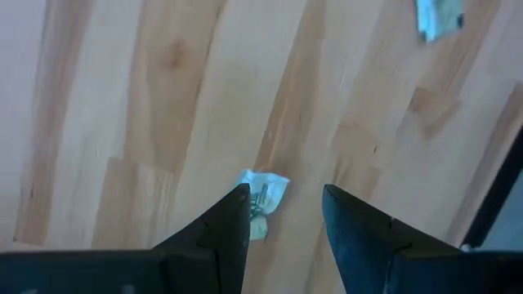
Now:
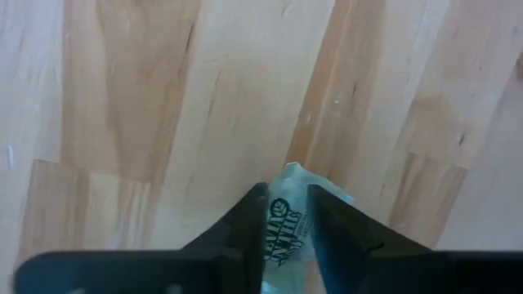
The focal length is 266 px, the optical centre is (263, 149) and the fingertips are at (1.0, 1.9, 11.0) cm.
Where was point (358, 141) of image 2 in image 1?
[304, 149]
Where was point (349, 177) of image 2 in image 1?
[296, 170]
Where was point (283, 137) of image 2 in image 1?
[254, 147]
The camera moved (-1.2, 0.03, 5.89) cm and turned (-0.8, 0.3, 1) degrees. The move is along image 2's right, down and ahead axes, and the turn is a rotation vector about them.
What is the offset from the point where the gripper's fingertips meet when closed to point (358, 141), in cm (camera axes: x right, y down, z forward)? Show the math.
In image 1: (304, 149)
Lens distortion: small
Without the rotation = (304, 149) rotated by (0.8, -0.3, -1) degrees = (303, 145)
Disparity in x = 303 - 358 = -55 px
Pixels from centre = 303 - 263 = 40 px
Depth = (focal length * move right - pixels from centre * move ahead) / disparity = (266 * (-1.2) - 40 * 5.89) / (-55) = (-319.2 - 235.6) / (-55) = -554.8 / (-55) = 10.1 cm
Right of the camera = (x - centre x) * depth / focal length = (358 - 263) * 10.1 / 266 = 3.6 cm
Down from the camera = (y - centre y) * depth / focal length = (141 - 149) * 10.1 / 266 = -0.3 cm
From the fingertips = (right, down, depth) - fingertips = (3.6, -0.3, 10.1) - (1.0, 1.9, 11.0) = (2.6, -2.2, -0.9) cm
Would closing now pinch that exact spot? no
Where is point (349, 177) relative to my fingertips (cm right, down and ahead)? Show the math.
In image 1: (296, 170)
Lens distortion: small
Without the rotation = (296, 170) rotated by (0.8, -0.3, -1) degrees = (295, 166)
Disparity in x = 295 - 349 = -54 px
Pixels from centre = 295 - 263 = 32 px
Depth = (focal length * move right - pixels from centre * move ahead) / disparity = (266 * (-1.2) - 32 * 5.89) / (-54) = (-319.2 - 188.48) / (-54) = -507.68 / (-54) = 9.4 cm
Right of the camera = (x - centre x) * depth / focal length = (349 - 263) * 9.4 / 266 = 3.0 cm
Down from the camera = (y - centre y) * depth / focal length = (177 - 149) * 9.4 / 266 = 1.0 cm
From the fingertips = (right, down, depth) - fingertips = (3.0, 1.0, 9.4) - (1.0, 1.9, 11.0) = (2.0, -0.9, -1.6) cm
Would closing now pinch that exact spot? maybe
